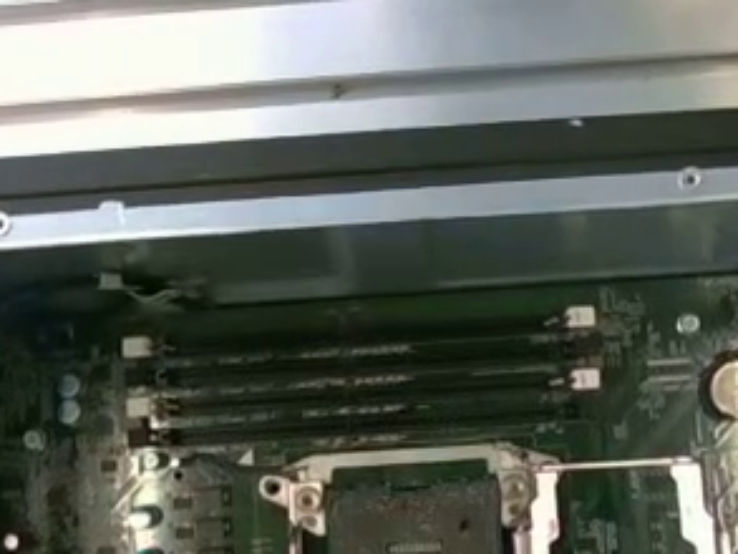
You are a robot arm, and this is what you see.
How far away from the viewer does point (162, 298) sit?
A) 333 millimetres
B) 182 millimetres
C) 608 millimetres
A) 333 millimetres
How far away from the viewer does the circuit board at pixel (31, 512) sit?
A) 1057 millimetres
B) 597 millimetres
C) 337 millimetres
C) 337 millimetres
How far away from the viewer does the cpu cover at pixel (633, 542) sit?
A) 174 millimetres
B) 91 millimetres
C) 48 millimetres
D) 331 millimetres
D) 331 millimetres
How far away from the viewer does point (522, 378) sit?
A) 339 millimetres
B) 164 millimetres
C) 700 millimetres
A) 339 millimetres
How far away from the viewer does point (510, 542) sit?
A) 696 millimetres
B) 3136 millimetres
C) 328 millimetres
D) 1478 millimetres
C) 328 millimetres
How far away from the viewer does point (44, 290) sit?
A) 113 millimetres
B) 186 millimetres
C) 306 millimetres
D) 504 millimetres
C) 306 millimetres
